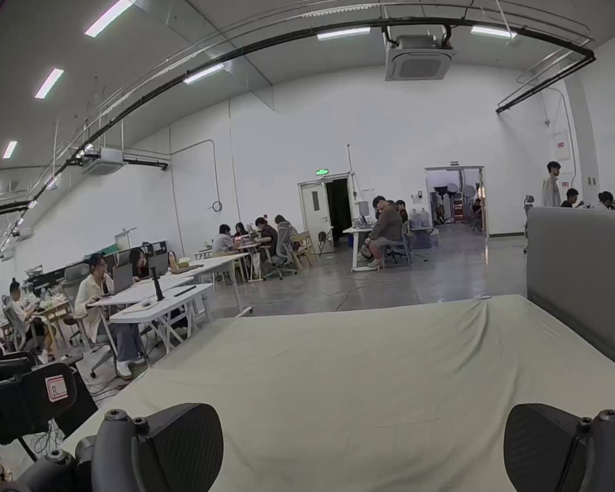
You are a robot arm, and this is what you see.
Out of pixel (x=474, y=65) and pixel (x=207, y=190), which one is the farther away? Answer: Pixel (x=207, y=190), by depth.
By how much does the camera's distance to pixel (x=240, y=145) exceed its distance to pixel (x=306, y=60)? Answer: Roughly 1.66 m.
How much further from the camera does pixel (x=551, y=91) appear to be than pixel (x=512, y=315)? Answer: 3.49 m more distance.
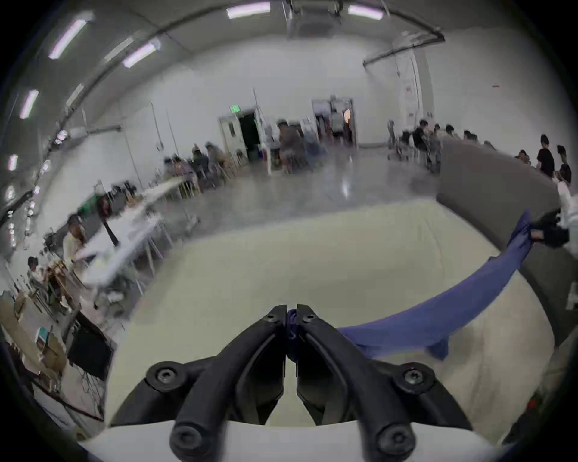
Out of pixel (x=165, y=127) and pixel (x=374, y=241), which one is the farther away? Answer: Pixel (x=165, y=127), by depth.
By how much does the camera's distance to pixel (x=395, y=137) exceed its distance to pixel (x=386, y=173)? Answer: Roughly 0.62 m.
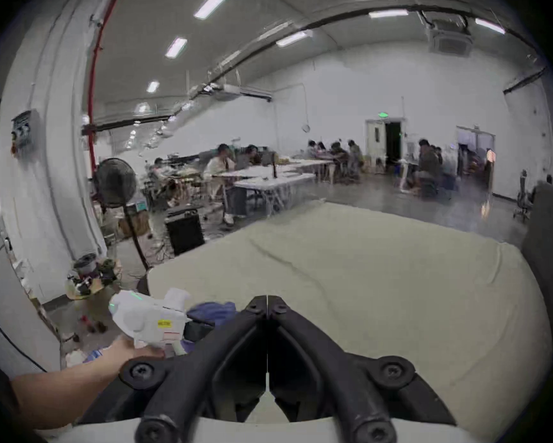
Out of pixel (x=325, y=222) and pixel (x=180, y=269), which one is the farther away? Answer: Pixel (x=325, y=222), by depth.
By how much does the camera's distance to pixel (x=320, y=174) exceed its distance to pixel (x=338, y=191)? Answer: Roughly 1.06 m.
